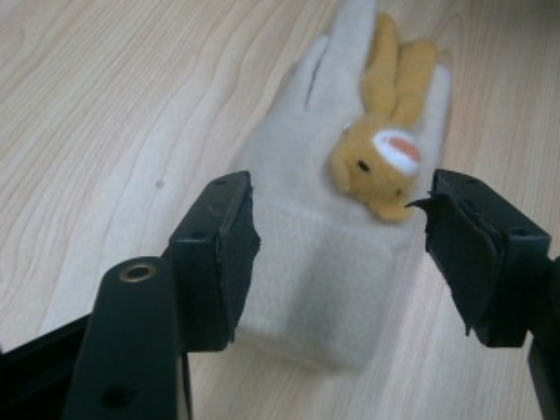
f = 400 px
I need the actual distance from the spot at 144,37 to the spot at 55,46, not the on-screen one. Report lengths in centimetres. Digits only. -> 5
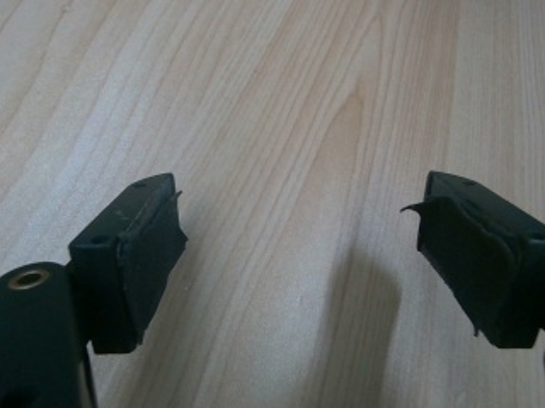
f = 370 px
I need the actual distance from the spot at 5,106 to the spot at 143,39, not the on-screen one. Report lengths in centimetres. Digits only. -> 5
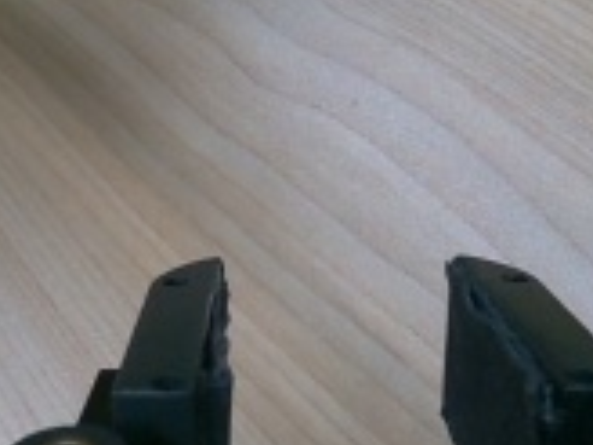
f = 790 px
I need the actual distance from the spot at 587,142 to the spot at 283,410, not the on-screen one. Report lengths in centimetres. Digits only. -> 9
